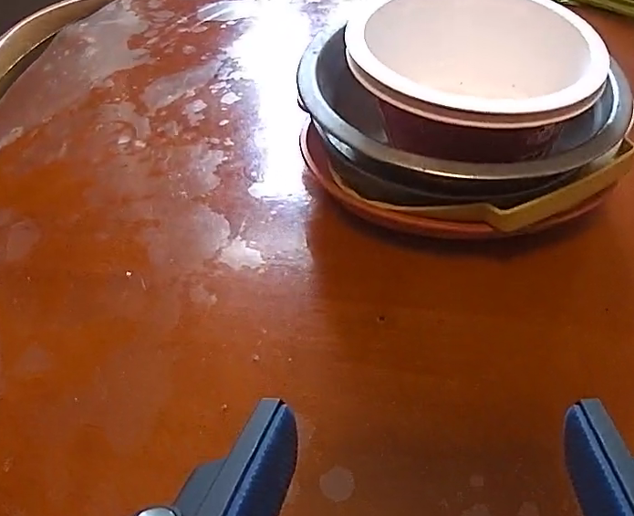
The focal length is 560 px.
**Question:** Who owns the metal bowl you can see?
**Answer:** I can't tell from the photo who owns the metal bowl.

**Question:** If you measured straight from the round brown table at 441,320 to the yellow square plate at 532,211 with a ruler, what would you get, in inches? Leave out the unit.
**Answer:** 2.2

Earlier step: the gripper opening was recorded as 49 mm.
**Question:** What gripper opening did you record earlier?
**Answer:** The recorded gripper opening was 49 mm.

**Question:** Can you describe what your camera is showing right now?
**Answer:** A stack of bowls and dishes sits on a shiny brown tabletop with pale marks on it, and my blue and grey gripper jaws are at the bottom of the view.

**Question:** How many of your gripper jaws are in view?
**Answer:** Two gripper jaws.

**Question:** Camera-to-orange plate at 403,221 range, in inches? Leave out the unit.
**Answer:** 8.5

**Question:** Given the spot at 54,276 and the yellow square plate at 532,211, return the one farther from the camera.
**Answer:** spot at 54,276

